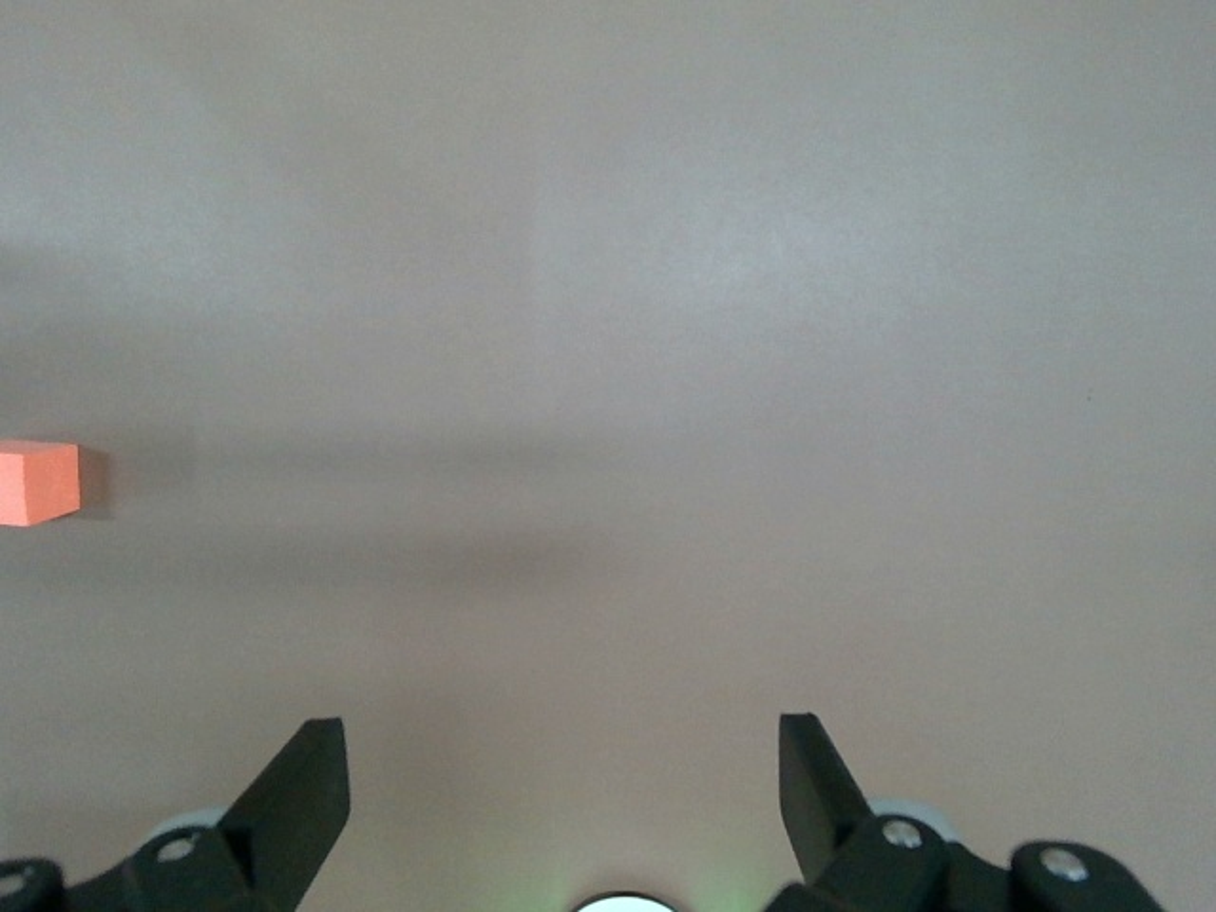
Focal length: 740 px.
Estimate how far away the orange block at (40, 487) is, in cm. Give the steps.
Real size ≈ 6.6 cm
Edge pixels: (40, 443), (40, 521)
Apparent size = 521 − 443 = 78 px
Distance = focal length × real size ÷ apparent size = 740 × 6.6 ÷ 78 = 62.6 cm
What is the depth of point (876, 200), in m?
0.597
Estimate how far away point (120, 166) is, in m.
0.608
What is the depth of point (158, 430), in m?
0.651
